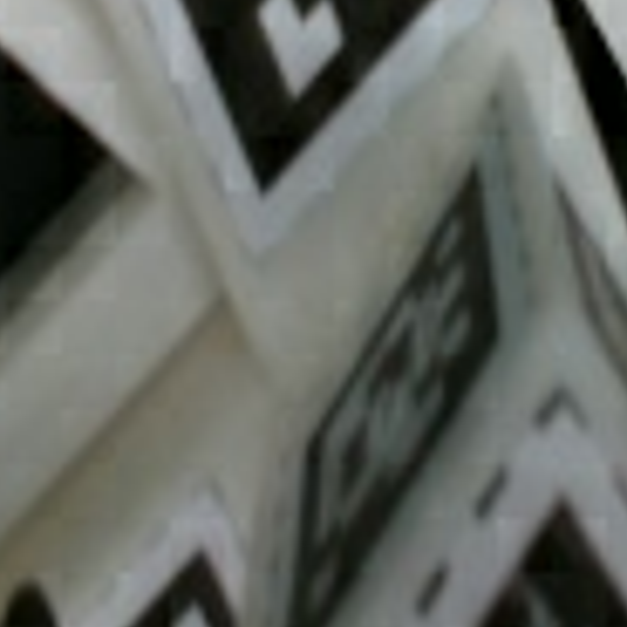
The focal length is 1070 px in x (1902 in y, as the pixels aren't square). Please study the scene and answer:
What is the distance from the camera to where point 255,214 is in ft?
0.297

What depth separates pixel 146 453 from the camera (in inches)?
3.91

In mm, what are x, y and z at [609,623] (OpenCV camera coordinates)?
(17, 10, 63)

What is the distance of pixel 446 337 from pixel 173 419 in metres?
0.033

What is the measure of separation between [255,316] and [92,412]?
1.9 cm

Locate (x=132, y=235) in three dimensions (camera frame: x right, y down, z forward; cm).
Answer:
(-1.6, -0.4, 9.9)

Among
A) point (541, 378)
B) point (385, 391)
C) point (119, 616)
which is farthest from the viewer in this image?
point (119, 616)

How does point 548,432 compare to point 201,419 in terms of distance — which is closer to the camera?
point 548,432

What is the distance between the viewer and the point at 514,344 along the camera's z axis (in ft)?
0.204

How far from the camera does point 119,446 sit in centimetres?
10.1

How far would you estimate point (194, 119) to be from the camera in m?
0.089

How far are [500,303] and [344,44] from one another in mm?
25

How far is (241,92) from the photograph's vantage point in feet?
0.289

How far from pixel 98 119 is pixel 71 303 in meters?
0.011

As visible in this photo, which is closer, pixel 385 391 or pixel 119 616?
pixel 385 391

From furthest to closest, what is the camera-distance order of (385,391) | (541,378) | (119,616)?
(119,616), (385,391), (541,378)

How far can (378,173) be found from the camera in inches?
3.51

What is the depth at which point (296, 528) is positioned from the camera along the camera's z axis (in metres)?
0.083

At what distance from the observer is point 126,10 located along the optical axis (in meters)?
0.087

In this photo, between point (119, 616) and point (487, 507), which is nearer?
point (487, 507)

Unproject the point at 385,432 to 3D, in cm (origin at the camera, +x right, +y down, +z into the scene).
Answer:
(0.5, 0.5, 7.6)
